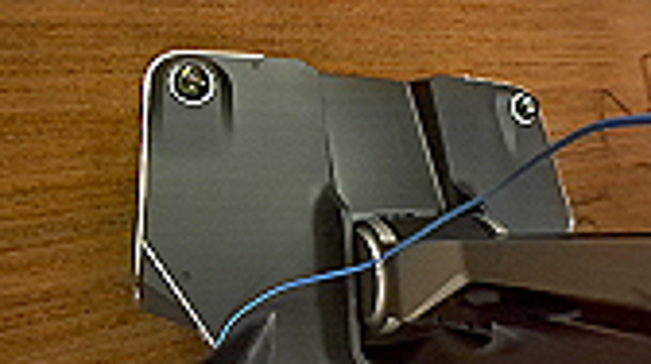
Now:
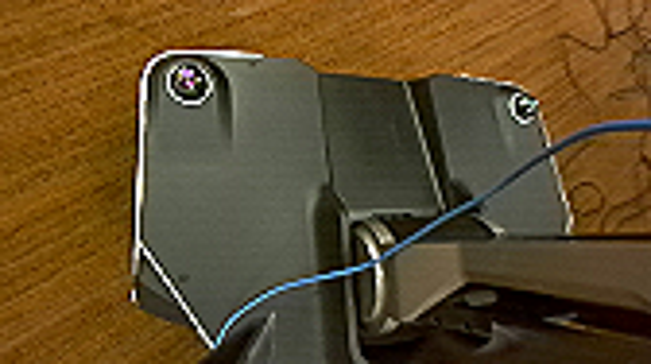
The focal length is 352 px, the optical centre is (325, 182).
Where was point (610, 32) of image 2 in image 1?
out of view
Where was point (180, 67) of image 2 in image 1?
moved
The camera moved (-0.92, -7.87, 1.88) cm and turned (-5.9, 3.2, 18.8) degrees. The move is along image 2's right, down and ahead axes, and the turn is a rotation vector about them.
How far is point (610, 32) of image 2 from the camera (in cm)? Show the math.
Match in image 1: out of view, so can't triangulate
Depth by eye ~ 120.2 cm
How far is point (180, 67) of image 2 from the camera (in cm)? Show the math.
Match in image 1: it moved, so can't triangulate
Depth by eye ~ 42.2 cm
